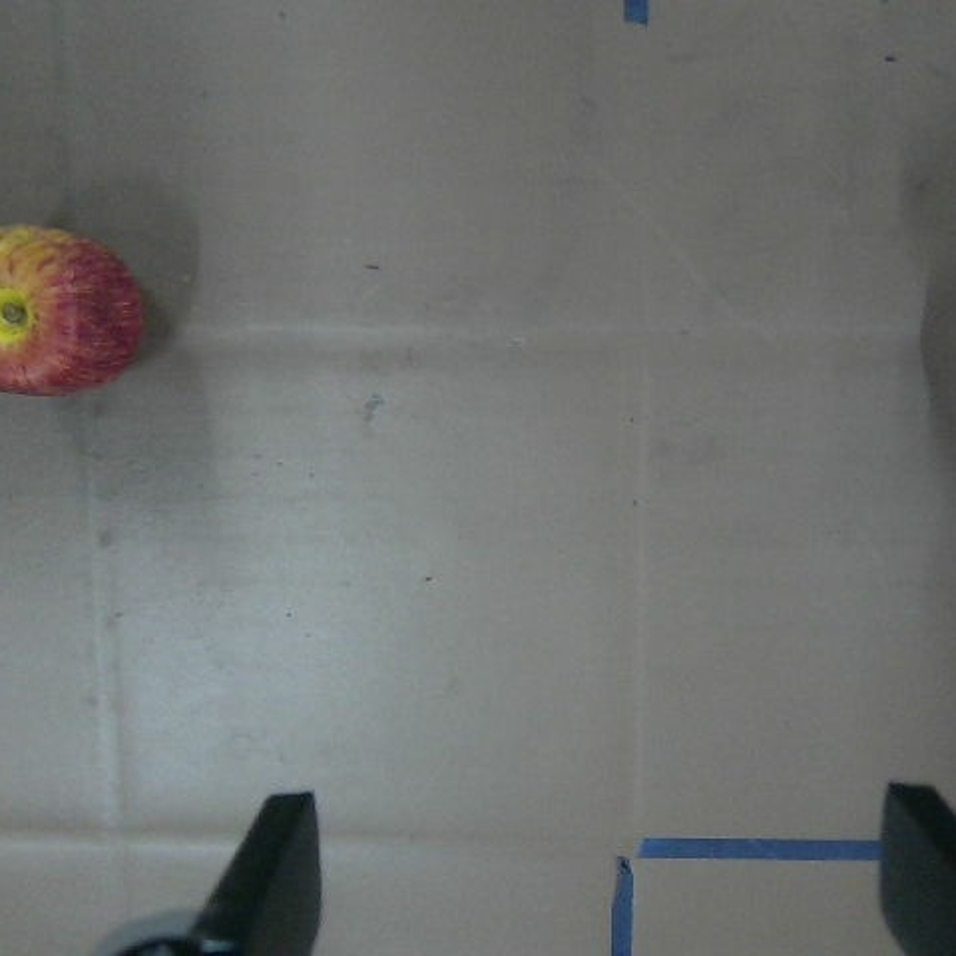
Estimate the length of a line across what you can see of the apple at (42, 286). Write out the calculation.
True size ≈ 6.5 cm
Endpoints: (42, 228), (42, 395)
Size in the image = 395 − 228 = 167 px
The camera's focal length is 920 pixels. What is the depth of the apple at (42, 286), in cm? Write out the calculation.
Distance from the camera = focal length × true size ÷ size in the image = 920 × 6.5 ÷ 167 = 35.8 cm
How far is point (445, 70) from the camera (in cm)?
39.2
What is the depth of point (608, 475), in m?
0.411
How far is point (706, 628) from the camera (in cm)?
41.9
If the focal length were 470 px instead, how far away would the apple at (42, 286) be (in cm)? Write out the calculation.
Distance from the camera = focal length × true size ÷ size in the image = 470 × 6.5 ÷ 167 = 18.3 cm
